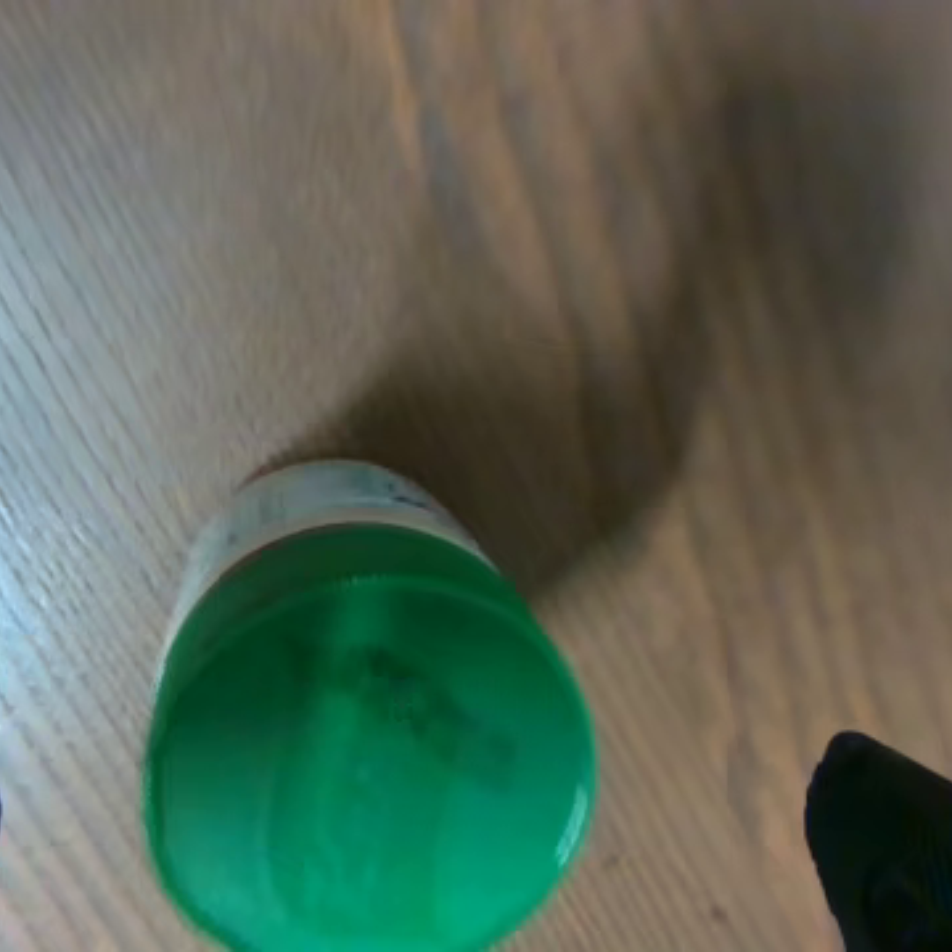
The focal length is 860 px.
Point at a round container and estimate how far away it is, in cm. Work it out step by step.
Location: (368, 794)
Edge pixels: (154, 707), (583, 707)
Size in pixels = 583 − 154 = 429 px
Real size ≈ 6.0 cm
Depth = focal length × real size ÷ size in pixels = 860 × 6.0 ÷ 429 = 12.0 cm
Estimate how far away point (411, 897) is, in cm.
12.6
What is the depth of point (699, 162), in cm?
19.2
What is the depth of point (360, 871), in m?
0.12
